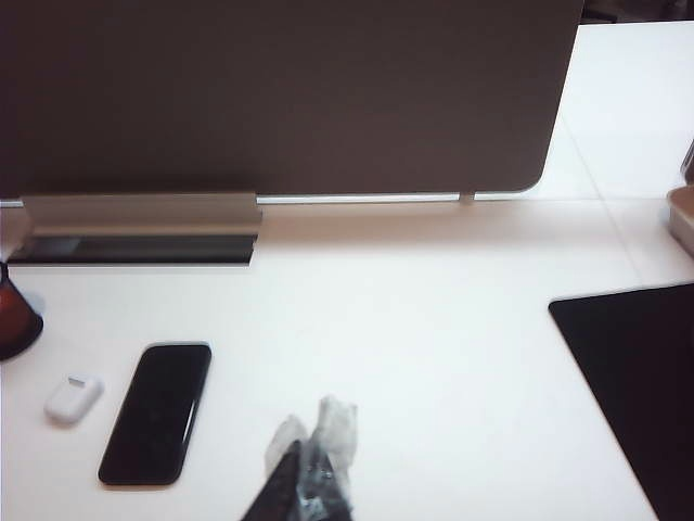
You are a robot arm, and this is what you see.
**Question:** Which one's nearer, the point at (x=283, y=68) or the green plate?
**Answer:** not in view

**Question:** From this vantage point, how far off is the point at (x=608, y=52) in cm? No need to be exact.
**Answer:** 117cm

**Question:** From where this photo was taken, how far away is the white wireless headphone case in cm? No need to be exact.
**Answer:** 55cm

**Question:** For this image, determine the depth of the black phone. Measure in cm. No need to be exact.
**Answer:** 54cm

